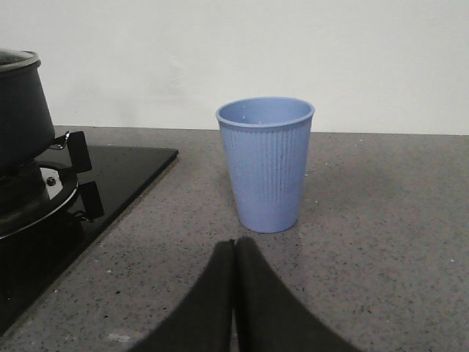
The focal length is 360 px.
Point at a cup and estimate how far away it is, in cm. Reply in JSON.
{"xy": [264, 130], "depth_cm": 25.9}
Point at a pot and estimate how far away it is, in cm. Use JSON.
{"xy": [26, 127], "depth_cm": 33.0}
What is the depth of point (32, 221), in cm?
34.3
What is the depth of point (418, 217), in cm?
32.9
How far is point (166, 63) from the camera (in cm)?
55.1
